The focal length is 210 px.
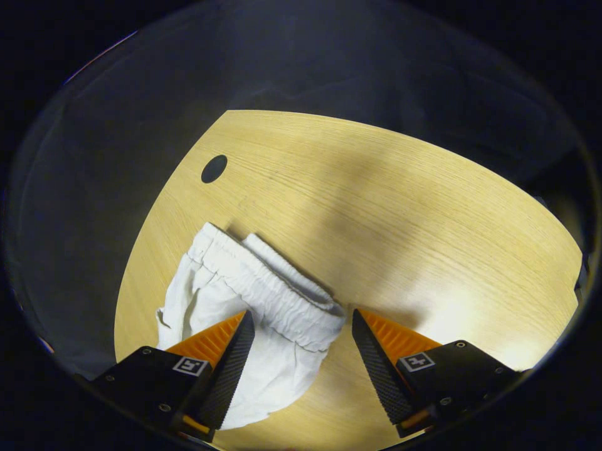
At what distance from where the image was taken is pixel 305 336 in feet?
0.464

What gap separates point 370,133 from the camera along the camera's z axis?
0.737ft

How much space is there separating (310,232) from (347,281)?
0.066 metres

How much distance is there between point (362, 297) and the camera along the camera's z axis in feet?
0.517

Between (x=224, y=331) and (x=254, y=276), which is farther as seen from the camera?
(x=254, y=276)

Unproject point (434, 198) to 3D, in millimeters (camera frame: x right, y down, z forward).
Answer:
(131, -31, 164)

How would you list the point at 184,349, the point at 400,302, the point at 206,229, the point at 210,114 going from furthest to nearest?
the point at 210,114 → the point at 206,229 → the point at 400,302 → the point at 184,349

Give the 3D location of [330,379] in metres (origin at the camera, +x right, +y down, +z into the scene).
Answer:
(0.028, 0.162, 0.132)

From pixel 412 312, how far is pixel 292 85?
545 millimetres

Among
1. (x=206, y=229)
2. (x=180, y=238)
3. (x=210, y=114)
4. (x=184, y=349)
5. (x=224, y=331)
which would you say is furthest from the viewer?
(x=210, y=114)

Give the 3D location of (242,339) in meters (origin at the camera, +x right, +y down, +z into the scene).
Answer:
(-0.038, 0.085, 0.108)

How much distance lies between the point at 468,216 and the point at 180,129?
0.519 m

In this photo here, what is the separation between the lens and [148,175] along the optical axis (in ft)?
1.091

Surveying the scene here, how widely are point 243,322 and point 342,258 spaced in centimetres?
10.6

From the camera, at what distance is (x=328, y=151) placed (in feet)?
0.771

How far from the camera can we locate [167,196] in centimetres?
35.7

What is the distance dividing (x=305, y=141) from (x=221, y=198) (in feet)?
0.500

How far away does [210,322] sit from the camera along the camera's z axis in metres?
0.162

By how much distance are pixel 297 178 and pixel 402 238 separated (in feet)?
0.462

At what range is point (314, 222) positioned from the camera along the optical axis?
20.4cm

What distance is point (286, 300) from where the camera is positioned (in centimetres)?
15.3

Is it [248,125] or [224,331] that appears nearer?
[224,331]

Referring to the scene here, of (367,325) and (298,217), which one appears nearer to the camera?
(367,325)
